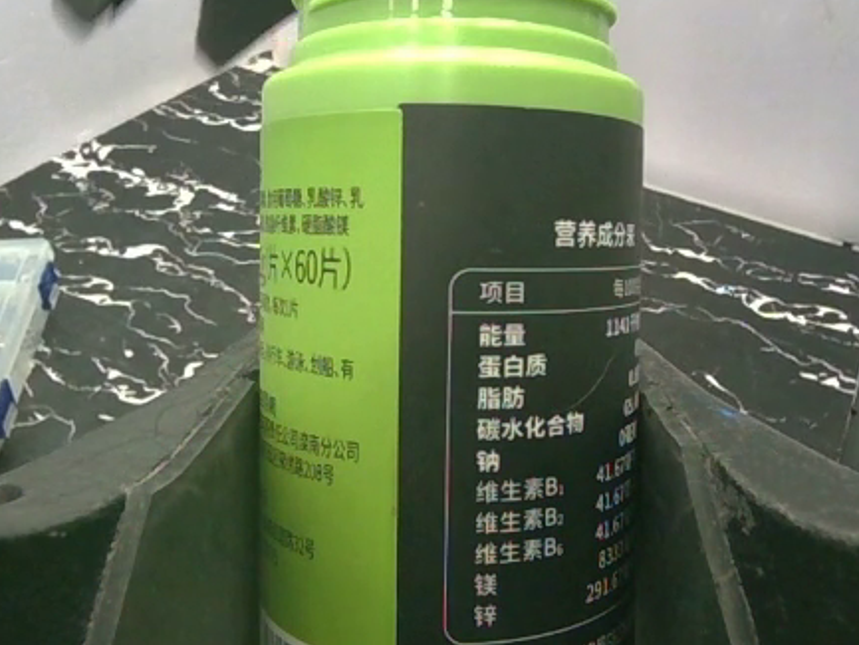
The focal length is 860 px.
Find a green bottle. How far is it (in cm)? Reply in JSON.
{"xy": [451, 104], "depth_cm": 9.0}
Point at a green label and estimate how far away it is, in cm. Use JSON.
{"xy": [328, 153], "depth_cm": 9.5}
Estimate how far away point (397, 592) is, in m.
0.093
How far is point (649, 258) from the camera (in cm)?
71.1
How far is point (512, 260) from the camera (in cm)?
9.2
